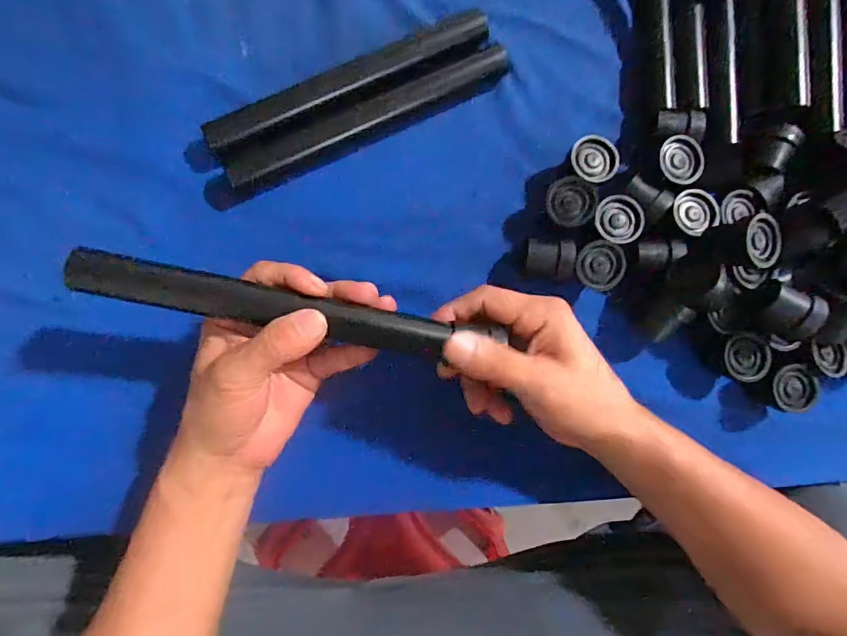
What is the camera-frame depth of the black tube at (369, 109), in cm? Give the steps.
Edges: (227, 176), (506, 55)
Real size across the view ≈ 22.6 cm
Apparent size = sqrt((506 - 227)^2 + (176 - 55)^2) = 304 px
Focal length ≈ 460 px
Distance from the camera = focal length * real size / apparent size = 460 * 22.6 / 304 = 34.2 cm
